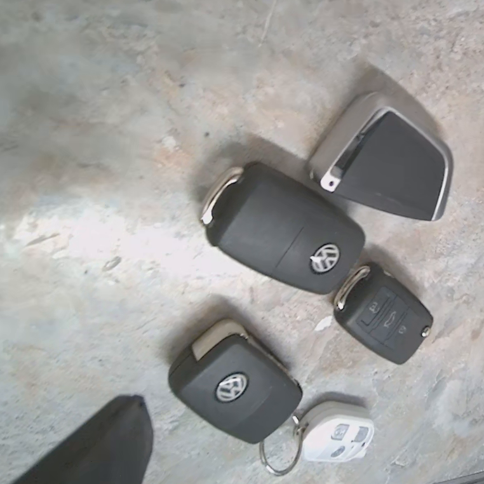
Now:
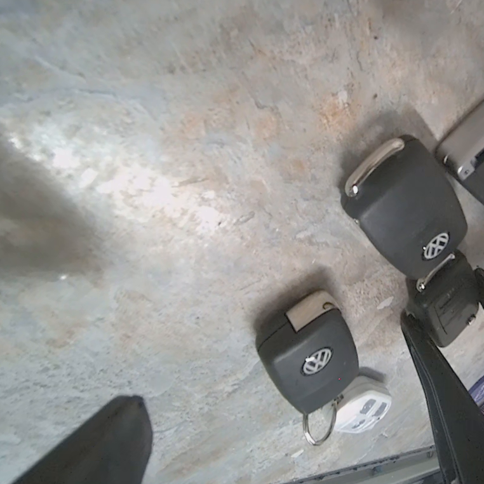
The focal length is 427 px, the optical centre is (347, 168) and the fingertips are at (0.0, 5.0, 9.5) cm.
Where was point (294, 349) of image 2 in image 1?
[198, 377]
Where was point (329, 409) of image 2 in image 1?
[287, 437]
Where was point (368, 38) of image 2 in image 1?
[173, 87]
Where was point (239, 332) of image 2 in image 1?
[155, 369]
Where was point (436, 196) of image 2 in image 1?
[297, 211]
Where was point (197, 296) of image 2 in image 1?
[91, 340]
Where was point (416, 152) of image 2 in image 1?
[258, 174]
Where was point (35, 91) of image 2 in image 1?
out of view
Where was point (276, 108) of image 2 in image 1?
[101, 164]
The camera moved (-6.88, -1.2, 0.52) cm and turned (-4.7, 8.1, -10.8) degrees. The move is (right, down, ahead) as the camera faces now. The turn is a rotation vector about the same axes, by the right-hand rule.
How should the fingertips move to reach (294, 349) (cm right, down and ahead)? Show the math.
Same point in image 1: (198, 377)
Lens distortion: small
Without the rotation = (198, 377) rotated by (4.7, -8.1, 10.8) degrees = (98, 310)
Parallax in x = 98 − 294 = -196 px
Pixels from centre = 98 − 347 = -249 px
Depth = (focal length × move right − pixels from centre × move ahead) / parallax = (427 × (-6.88) − (-249) × 0.52) / (-196) = (-2937.76 − (-129.48)) / (-196) = -2808.28 / (-196) = 14.3 cm
Right of the camera ≈ -1.8 cm
Down from the camera ≈ 5.6 cm
Offset = (right, down, depth) − fingertips = (-1.8, 5.6, 14.3) − (0.0, 5.0, 9.5) = (-1.8, 0.6, 4.8) cm
Between the fingers? no
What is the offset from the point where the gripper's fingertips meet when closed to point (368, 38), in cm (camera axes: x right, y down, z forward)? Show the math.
Same point in image 1: (173, 87)
Lens distortion: small
Without the rotation = (173, 87) rotated by (4.7, -8.1, 10.8) degrees = (117, 3)
Parallax in x = 117 − 368 = -251 px
Pixels from centre = 117 − 347 = -230 px
Depth = (focal length × move right − pixels from centre × move ahead) / parallax = (427 × (-6.88) − (-230) × 0.52) / (-251) = (-2937.76 − (-119.6)) / (-251) = -2818.16 / (-251) = 11.2 cm
Right of the camera ≈ 0.5 cm
Down from the camera ≈ -3.2 cm
Offset = (right, down, depth) − fingertips = (0.5, -3.2, 11.2) − (0.0, 5.0, 9.5) = (0.5, -8.2, 1.7) cm
Between the fingers? no
